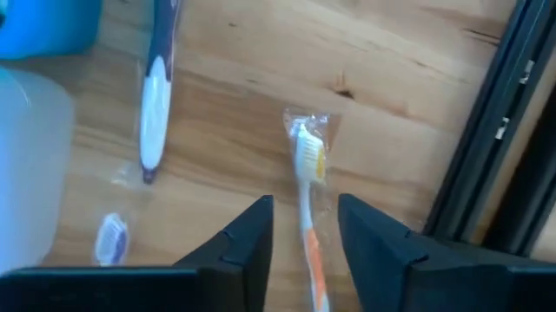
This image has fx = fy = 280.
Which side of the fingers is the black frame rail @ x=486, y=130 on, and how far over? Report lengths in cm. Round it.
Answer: right: 13 cm
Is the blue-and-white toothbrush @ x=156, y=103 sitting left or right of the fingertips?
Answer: left
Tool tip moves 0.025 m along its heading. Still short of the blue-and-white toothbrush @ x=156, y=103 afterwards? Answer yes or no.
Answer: yes
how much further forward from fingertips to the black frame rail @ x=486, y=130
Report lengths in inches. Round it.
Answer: ~3 in
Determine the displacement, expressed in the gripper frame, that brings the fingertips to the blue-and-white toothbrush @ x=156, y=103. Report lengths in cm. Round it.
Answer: left: 8 cm, then up: 3 cm, then forward: 6 cm
